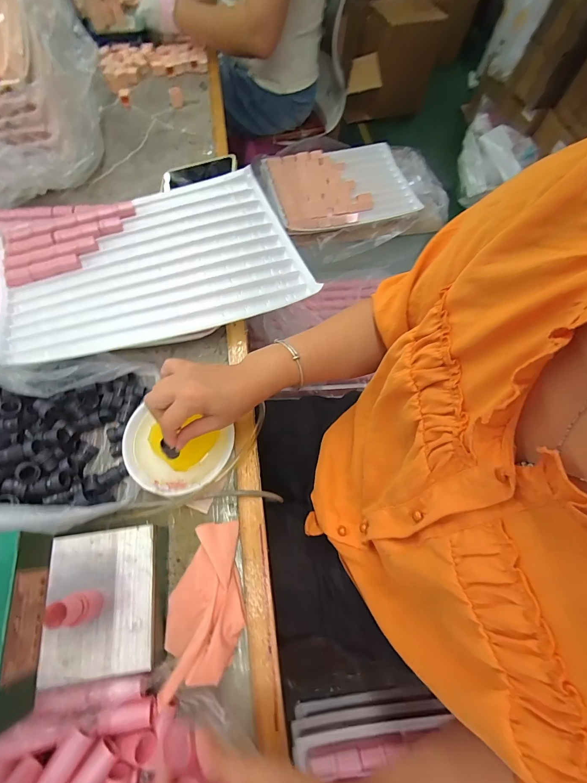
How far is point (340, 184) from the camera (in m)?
0.94
